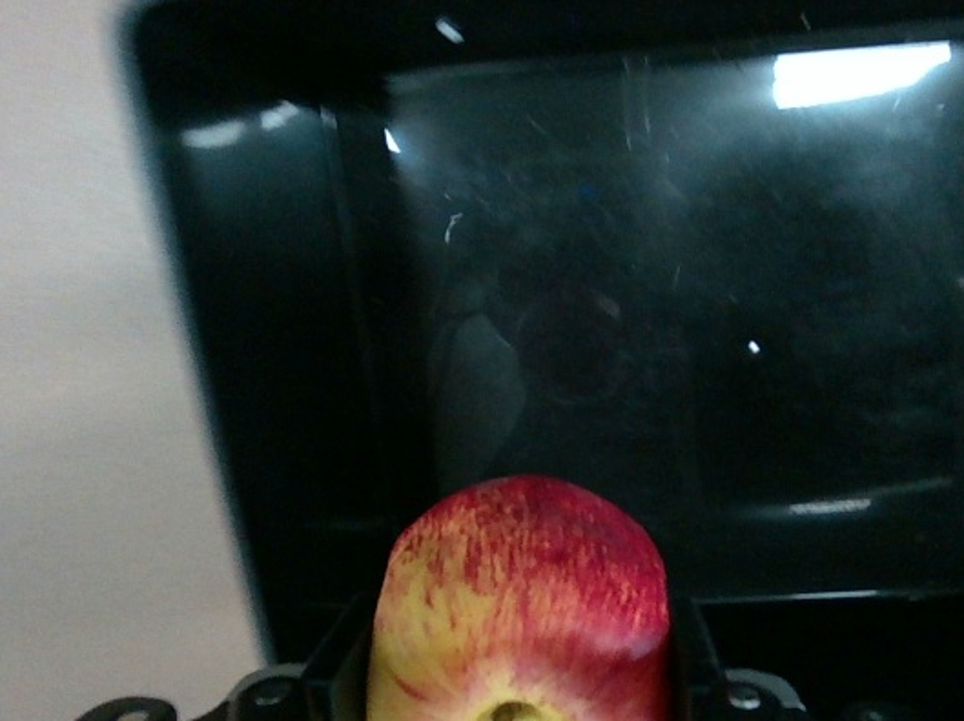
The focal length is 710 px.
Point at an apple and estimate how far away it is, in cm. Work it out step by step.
Location: (520, 700)
Endpoints: (372, 644), (669, 644)
Apparent size = 669 − 372 = 297 px
Physical size ≈ 5.6 cm
Depth = focal length × physical size ÷ apparent size = 710 × 5.6 ÷ 297 = 13.4 cm
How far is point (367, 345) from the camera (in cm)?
27.6
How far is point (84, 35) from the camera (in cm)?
24.9
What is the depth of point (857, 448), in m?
0.278
